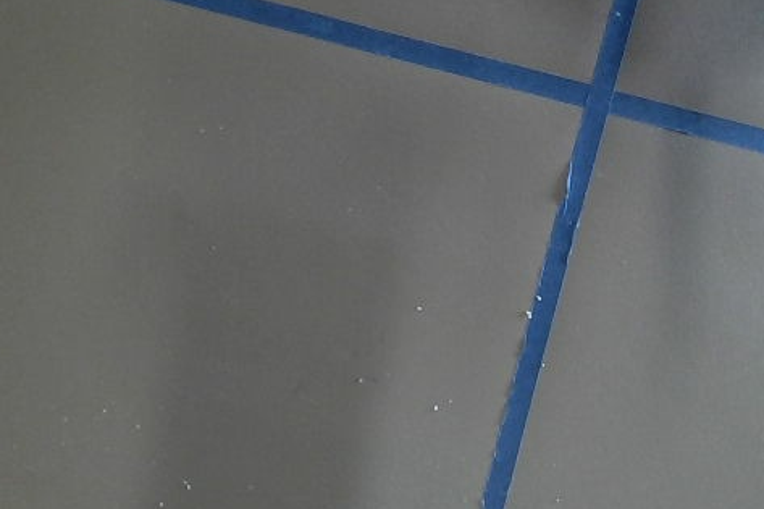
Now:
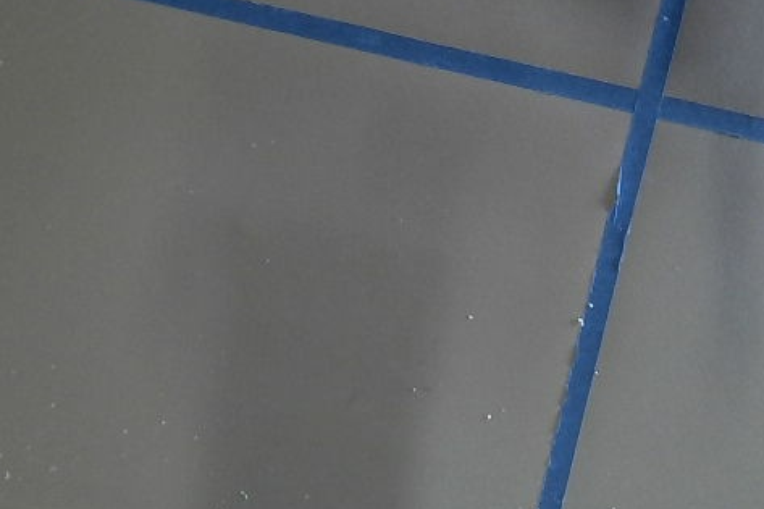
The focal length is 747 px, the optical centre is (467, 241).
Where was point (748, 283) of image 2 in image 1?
[694, 278]
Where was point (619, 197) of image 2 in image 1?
[569, 191]
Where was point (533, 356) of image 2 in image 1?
[481, 348]
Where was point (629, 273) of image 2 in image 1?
[577, 267]
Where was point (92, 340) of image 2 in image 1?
[32, 326]
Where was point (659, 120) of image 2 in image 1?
[610, 115]
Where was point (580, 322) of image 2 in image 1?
[528, 314]
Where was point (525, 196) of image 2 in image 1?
[476, 188]
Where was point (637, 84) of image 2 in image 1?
[588, 79]
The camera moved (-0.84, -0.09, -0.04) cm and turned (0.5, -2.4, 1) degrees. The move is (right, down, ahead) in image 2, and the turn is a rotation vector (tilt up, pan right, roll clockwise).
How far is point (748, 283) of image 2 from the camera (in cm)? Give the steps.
Match in image 1: (694, 278)
Lens distortion: small
Without the rotation = (694, 278) rotated by (-0.5, 2.4, -1) degrees = (729, 281)
Disparity in x = 729 - 748 = -19 px
Pixels from centre = 729 - 467 = 262 px
Depth = (focal length * move right - pixels from centre * move ahead) / disparity = (747 * (-0.84) - 262 * (-0.04)) / (-19) = (-627.48 - (-10.48)) / (-19) = -617 / (-19) = 32.5 cm
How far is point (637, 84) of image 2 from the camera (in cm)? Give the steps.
Match in image 1: (588, 79)
Lens distortion: small
Without the rotation = (588, 79) rotated by (-0.5, 2.4, -1) degrees = (617, 82)
Disparity in x = 617 - 637 = -20 px
Pixels from centre = 617 - 467 = 150 px
Depth = (focal length * move right - pixels from centre * move ahead) / disparity = (747 * (-0.84) - 150 * (-0.04)) / (-20) = (-627.48 - (-6)) / (-20) = -621.48 / (-20) = 31.1 cm
